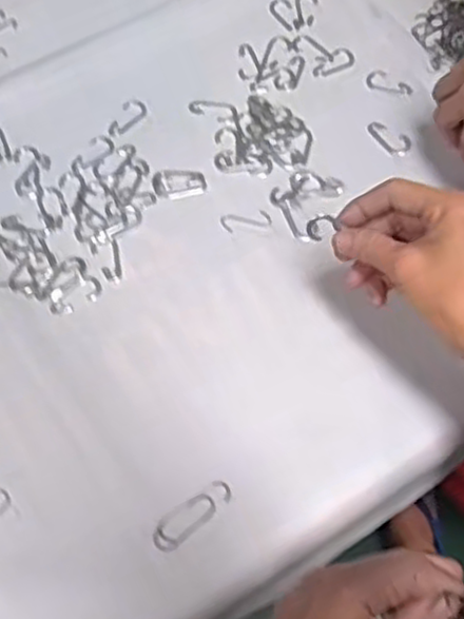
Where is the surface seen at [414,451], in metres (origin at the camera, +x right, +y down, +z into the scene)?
(0.113, 0.088, 0.454)

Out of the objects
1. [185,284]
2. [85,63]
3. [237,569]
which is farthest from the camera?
[85,63]

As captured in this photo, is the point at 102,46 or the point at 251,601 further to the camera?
the point at 102,46

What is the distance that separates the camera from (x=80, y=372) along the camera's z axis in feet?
1.626

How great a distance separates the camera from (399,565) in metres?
0.241

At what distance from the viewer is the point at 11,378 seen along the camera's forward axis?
0.496 m

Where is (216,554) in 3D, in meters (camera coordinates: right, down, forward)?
(-0.009, 0.144, 0.438)

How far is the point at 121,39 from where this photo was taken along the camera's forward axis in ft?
2.033

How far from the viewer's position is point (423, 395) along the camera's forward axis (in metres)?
0.473

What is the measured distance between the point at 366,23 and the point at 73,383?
0.371 metres

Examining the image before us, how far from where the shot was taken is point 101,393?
1.604ft

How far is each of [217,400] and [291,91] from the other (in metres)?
0.258

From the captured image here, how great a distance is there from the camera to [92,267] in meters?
0.528

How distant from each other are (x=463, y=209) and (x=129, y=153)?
0.266 meters

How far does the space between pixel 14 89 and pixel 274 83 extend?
0.197 meters

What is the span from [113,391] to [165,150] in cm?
19.0

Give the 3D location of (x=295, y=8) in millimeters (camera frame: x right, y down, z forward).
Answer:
(53, -242, 628)

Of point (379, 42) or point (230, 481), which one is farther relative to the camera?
point (379, 42)

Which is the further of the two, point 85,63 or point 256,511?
point 85,63

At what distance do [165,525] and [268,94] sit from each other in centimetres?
33.5

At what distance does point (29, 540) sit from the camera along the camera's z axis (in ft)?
1.463

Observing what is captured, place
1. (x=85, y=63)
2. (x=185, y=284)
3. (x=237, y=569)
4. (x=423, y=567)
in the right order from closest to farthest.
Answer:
(x=423, y=567) → (x=237, y=569) → (x=185, y=284) → (x=85, y=63)

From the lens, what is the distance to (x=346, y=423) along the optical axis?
467 mm
